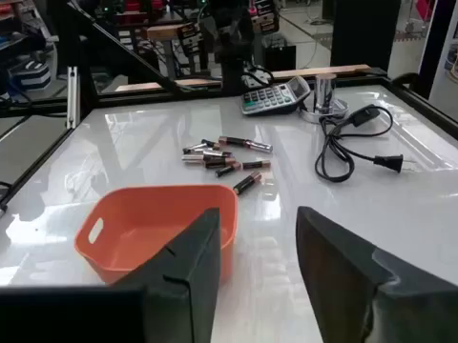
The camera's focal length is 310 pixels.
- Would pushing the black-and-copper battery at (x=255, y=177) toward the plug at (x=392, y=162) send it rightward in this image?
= yes
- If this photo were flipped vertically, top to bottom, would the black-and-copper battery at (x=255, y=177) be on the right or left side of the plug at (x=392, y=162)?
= left
